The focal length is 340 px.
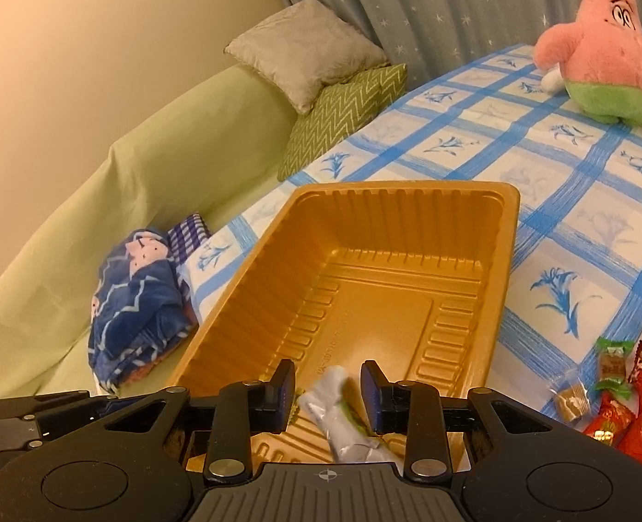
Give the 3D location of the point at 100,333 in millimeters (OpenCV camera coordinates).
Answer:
(-598, 185, 779)

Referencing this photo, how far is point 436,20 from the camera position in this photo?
78.9 centimetres

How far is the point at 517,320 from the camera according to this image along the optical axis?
224 mm

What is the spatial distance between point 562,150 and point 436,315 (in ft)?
0.874

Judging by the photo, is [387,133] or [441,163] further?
[387,133]

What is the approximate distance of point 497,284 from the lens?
0.595ft

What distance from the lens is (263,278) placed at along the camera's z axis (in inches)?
11.78

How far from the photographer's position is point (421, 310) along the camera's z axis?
0.267 m

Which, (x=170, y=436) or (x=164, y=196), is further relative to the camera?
(x=164, y=196)

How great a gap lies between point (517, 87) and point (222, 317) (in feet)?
1.818

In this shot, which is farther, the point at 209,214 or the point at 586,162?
the point at 209,214

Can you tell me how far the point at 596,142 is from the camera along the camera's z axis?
297mm

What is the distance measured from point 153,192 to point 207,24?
0.774m

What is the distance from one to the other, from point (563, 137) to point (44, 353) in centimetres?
185.5

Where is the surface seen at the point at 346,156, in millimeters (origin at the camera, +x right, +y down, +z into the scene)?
(37, -154, 489)

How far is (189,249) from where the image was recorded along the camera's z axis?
95.2 centimetres

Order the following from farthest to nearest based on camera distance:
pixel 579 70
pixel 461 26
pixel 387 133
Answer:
1. pixel 461 26
2. pixel 387 133
3. pixel 579 70

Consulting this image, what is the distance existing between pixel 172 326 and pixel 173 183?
1.840 ft

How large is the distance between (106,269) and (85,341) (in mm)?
461

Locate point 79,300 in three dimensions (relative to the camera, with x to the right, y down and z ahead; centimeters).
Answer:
(-97.9, 14.0, 114.1)

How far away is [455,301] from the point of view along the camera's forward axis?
0.845 ft

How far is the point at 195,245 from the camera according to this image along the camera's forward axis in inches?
37.14

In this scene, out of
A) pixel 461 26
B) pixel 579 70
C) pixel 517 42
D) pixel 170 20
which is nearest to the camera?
pixel 579 70
